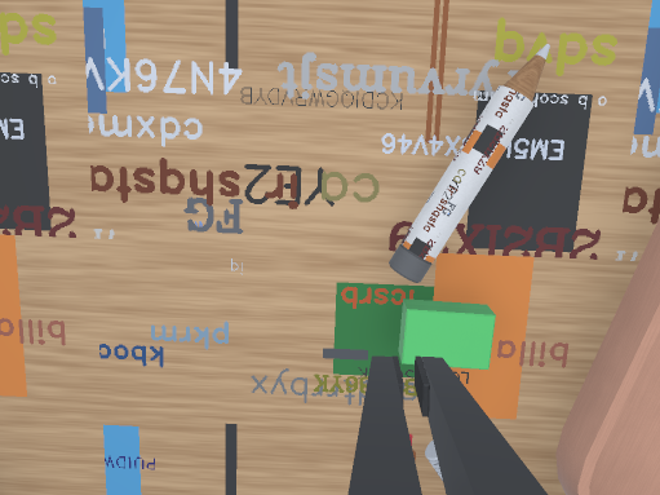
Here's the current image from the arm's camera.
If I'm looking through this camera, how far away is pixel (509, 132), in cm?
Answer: 22 cm
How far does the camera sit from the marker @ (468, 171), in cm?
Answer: 22 cm
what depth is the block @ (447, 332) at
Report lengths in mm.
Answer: 236 mm
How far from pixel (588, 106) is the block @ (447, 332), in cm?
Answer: 12 cm
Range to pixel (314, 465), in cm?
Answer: 27 cm
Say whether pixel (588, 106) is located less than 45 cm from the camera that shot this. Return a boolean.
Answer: true
